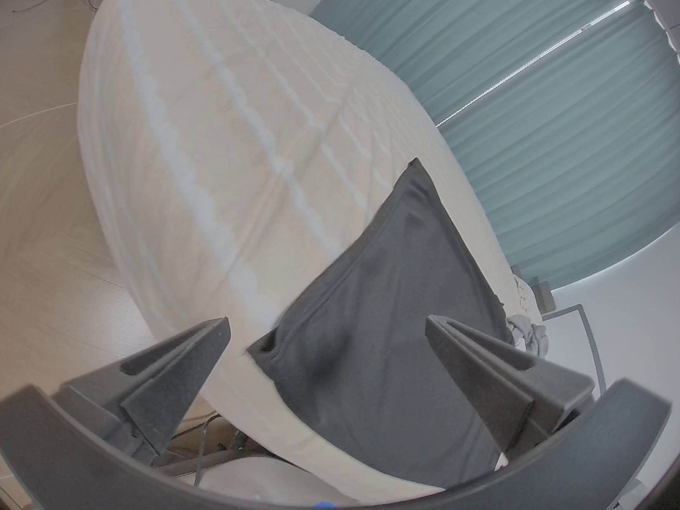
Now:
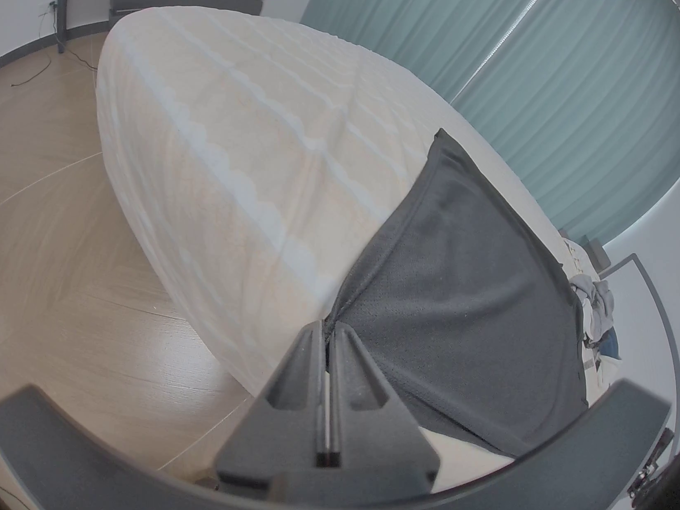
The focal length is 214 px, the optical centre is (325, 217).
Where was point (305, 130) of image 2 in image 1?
[277, 149]
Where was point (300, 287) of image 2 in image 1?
[239, 305]
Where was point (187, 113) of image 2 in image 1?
[164, 112]
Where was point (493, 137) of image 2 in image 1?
[470, 167]
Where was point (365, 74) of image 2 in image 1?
[359, 86]
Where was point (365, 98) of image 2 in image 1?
[349, 115]
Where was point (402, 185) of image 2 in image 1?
[358, 216]
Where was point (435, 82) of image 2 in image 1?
[429, 102]
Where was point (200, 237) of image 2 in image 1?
[159, 240]
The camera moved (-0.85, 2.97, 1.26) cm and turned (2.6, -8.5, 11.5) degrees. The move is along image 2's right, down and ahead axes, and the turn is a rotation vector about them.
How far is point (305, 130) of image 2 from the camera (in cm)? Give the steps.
In image 1: (277, 149)
Lens distortion: small
Without the rotation = (277, 149) rotated by (-2.6, 8.5, -11.5) degrees = (299, 168)
Parallax in y = 168 - 130 = 38 px
Pixels from centre = 168 - 217 = -49 px
Depth = (focal length × move down - pixels from centre × move ahead) / parallax = (214 × 2.97 - (-49) × 1.26) / 38 = (635.58 - (-61.74)) / 38 = 697.32 / 38 = 18.4 cm
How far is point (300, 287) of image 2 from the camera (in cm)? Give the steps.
In image 1: (239, 305)
Lens distortion: too large to triangulate
Depth by eye ≈ 10.9 cm
